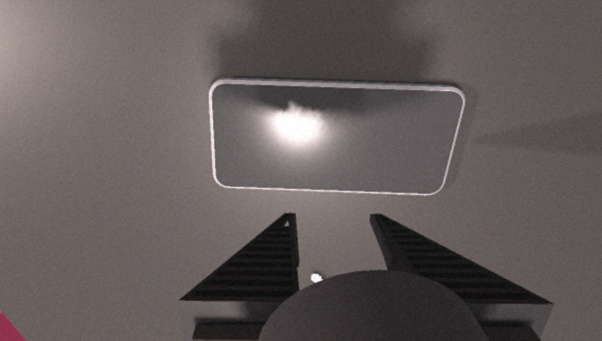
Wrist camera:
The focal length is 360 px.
Q: Pixel (101,292) vs pixel (420,132), which is nearer the lens? Reply in plain English.
A: From the camera's viewpoint, the closer of pixel (101,292) and pixel (420,132) is pixel (420,132).
Q: The phone seen at (333,135) closer than 9.9 centimeters to the lens?
A: No
Q: Please tell me the depth of pixel (534,122) as seen from the camera. Reply in plain English.
A: The distance from the camera to pixel (534,122) is 23.1 centimeters.
Q: What is the depth value of pixel (194,58)? Reply in plain English.
A: From the viewpoint of this photo, pixel (194,58) is 20.3 centimeters away.
Q: distance from camera to pixel (91,59)? Reply in plain English.
A: From where the picture was taken, pixel (91,59) is about 20.1 centimeters away.
